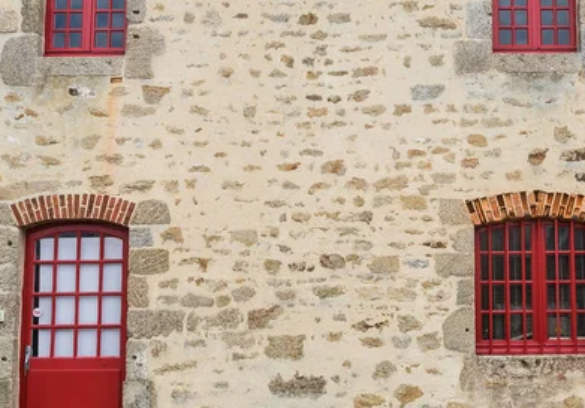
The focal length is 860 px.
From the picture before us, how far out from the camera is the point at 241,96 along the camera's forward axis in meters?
7.15

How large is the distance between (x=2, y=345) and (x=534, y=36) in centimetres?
506

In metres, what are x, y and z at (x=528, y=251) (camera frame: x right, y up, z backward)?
(1.93, -0.39, -7.00)

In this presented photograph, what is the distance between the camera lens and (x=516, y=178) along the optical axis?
275 inches

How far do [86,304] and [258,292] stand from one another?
1.45m

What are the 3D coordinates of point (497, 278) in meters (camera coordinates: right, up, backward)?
(1.68, -0.61, -7.03)

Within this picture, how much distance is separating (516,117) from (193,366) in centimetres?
331

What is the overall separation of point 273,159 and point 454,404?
7.99ft

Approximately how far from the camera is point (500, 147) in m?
6.99

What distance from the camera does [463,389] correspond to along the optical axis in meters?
6.83

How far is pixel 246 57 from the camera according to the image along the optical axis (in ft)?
23.5

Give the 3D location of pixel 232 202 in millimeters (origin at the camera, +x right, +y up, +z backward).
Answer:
(-486, 13, -7061)

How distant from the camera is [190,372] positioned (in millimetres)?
6959

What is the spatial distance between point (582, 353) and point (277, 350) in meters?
2.46

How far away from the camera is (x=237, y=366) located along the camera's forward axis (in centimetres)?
695

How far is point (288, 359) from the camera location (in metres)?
6.92

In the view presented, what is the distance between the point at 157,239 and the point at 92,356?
1108mm

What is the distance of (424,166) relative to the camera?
7.01 metres
